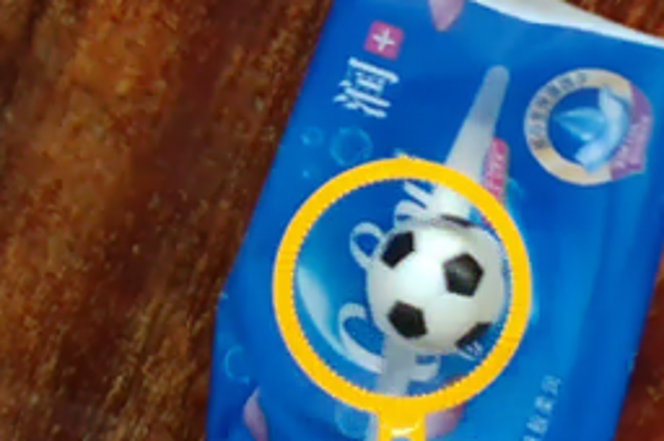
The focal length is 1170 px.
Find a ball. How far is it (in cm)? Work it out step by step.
Location: (437, 291)
Edges: (367, 285), (504, 285)
Apparent span = 504 - 367 = 137 px
Physical span ≈ 3.4 cm
Depth = focal length · physical span / apparent span = 1170 · 3.4 / 137 = 29.0 cm
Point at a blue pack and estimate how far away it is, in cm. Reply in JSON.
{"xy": [465, 68], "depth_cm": 29.4}
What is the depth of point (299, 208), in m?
0.295
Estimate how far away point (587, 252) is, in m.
0.297
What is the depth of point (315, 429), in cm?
29.5
